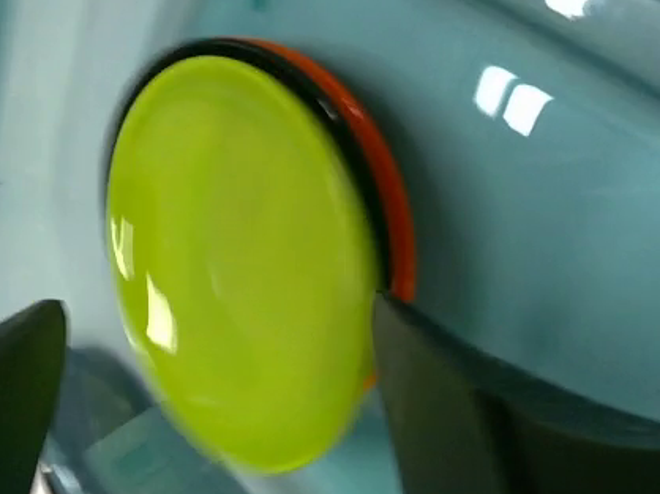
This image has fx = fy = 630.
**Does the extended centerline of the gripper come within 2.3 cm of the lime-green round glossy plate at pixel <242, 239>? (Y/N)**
N

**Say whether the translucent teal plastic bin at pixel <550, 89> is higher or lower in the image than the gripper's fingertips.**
higher

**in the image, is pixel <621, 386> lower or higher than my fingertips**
lower

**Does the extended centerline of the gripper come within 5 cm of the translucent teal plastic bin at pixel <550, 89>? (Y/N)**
N

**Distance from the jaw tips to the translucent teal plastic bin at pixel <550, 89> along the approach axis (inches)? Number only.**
2.4

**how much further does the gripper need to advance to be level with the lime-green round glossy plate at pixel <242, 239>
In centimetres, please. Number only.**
5.6

